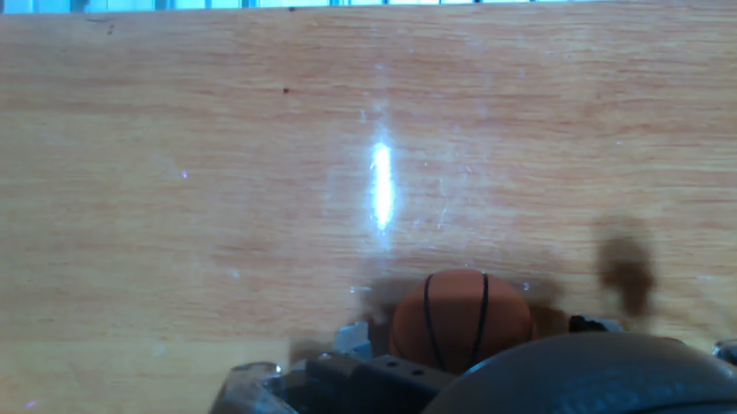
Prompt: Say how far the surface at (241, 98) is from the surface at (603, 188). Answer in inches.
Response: 7in.

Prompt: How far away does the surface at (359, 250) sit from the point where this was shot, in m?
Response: 0.25m.

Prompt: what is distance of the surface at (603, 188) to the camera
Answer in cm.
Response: 25cm.

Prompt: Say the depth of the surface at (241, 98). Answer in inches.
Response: 10in.

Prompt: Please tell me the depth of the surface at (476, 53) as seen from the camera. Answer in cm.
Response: 26cm.

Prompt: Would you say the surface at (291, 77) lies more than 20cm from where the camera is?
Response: Yes.

